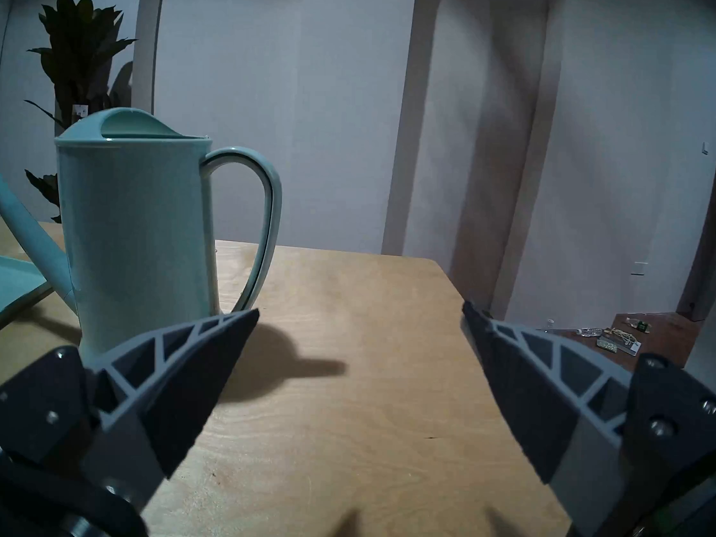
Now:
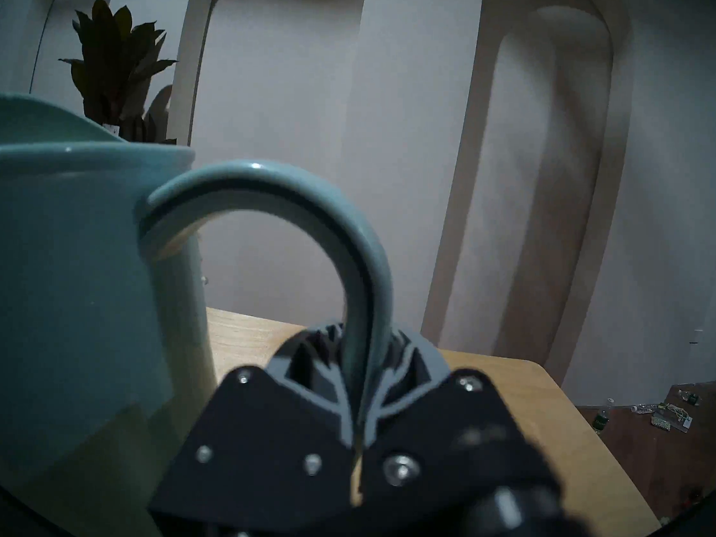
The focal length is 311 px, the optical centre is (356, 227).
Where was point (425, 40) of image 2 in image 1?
[366, 5]
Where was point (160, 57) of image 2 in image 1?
[120, 36]
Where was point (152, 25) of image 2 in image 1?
[111, 9]
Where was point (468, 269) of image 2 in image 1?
[419, 214]
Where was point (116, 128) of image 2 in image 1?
[85, 107]
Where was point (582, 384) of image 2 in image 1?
[526, 310]
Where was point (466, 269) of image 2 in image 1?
[417, 214]
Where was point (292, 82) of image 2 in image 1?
[246, 49]
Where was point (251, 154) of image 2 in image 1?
[212, 121]
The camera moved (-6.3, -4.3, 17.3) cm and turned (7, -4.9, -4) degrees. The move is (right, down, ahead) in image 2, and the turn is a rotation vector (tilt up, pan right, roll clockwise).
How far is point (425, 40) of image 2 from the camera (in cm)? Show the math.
In image 1: (366, 5)
Lens distortion: too large to triangulate
Estimated depth ≈ 123.7 cm
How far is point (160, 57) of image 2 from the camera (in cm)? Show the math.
In image 1: (120, 36)
Lens distortion: too large to triangulate
Estimated depth ≈ 128.4 cm
